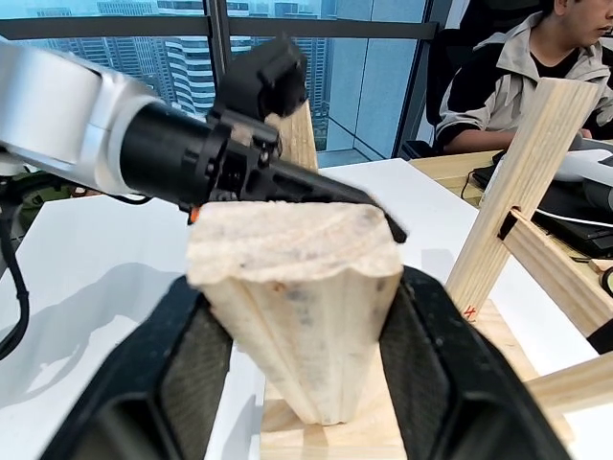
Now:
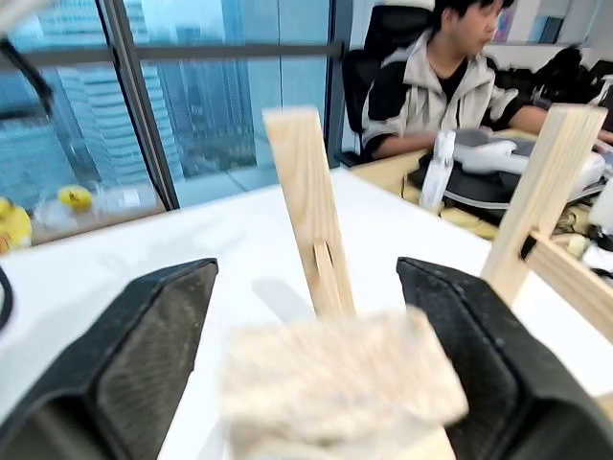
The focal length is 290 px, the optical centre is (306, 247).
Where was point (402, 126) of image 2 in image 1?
[485, 118]
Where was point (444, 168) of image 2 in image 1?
hidden
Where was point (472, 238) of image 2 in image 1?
hidden
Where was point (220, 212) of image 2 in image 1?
hidden
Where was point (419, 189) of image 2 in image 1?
[482, 189]
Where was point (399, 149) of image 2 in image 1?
[477, 145]
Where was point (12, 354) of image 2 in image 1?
[75, 272]
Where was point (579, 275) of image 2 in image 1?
moved
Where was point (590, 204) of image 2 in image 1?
out of view
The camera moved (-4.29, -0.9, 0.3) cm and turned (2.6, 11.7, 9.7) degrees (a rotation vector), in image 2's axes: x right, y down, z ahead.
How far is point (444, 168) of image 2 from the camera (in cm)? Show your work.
In image 1: hidden, so can't triangulate
Depth by eye ≈ 53.1 cm
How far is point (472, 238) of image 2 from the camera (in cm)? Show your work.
In image 1: hidden, so can't triangulate
Depth by eye ≈ 47.8 cm
